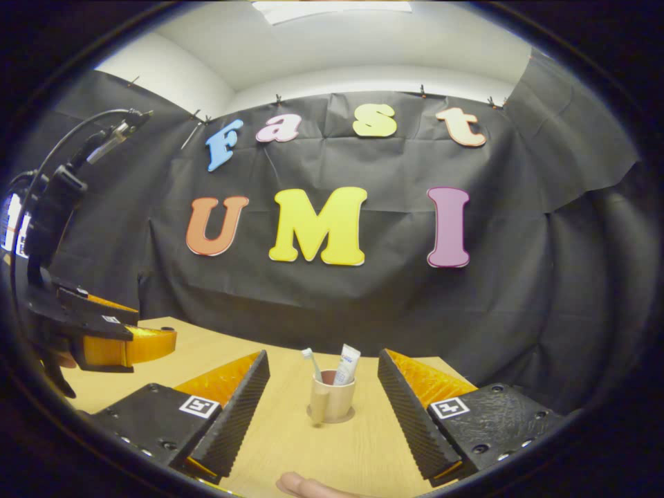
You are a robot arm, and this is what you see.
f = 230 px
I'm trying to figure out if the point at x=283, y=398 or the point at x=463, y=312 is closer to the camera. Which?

the point at x=283, y=398

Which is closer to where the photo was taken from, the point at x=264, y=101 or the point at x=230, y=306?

the point at x=230, y=306

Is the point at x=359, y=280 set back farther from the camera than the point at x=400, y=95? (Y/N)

N

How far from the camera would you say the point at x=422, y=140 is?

around 785 mm

